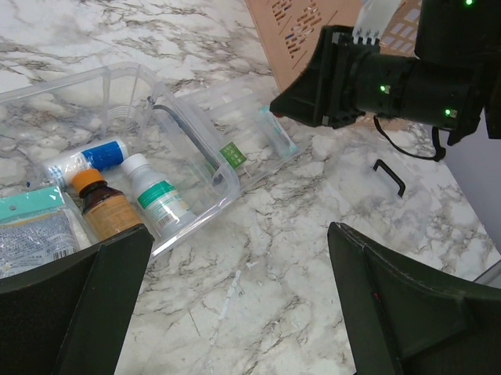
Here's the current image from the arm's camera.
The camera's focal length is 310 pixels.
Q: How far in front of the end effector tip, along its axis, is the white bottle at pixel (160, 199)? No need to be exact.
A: The axial distance from the jaws to the white bottle at pixel (160, 199) is 12 cm.
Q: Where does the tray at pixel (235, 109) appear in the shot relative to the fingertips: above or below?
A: The tray at pixel (235, 109) appears above the fingertips in the shot.
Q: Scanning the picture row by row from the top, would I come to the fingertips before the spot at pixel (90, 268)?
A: Yes.
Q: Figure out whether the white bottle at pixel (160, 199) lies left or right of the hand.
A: From the hand's current position, the white bottle at pixel (160, 199) is to the left.
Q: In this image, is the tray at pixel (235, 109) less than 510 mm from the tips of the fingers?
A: Yes.
